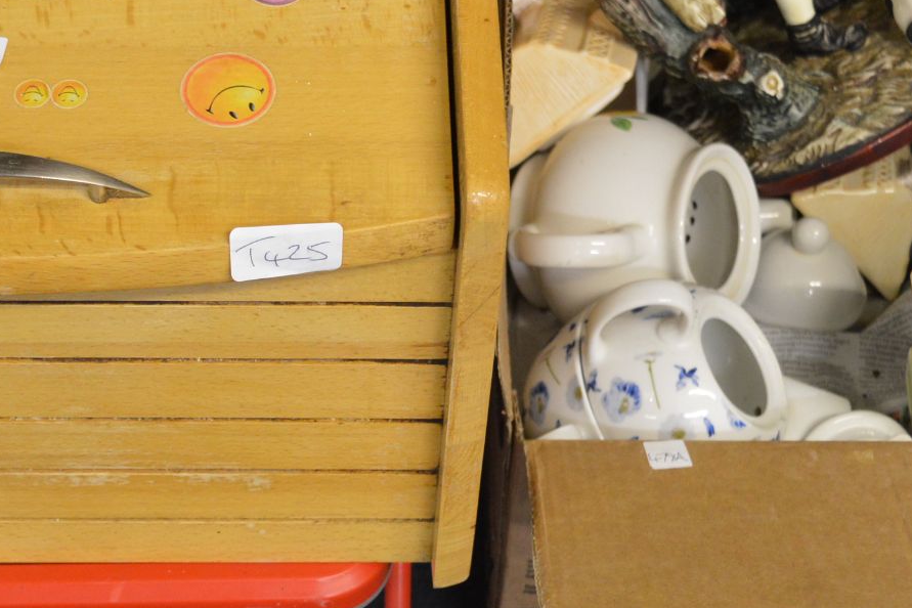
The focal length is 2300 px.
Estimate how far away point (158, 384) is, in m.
0.84
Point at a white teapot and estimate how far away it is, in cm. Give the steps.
Position in the image: (657, 372)
Edge pixels: (525, 379), (777, 367)
Size in pixels = √((777 − 525)² + (379 − 367)²) = 252 px
Actual size ≈ 10.8 cm
Distance = focal length × actual size ÷ size in pixels = 2300 × 10.8 ÷ 252 = 98.6 cm
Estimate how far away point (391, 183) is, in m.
0.79
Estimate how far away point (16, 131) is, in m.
0.80
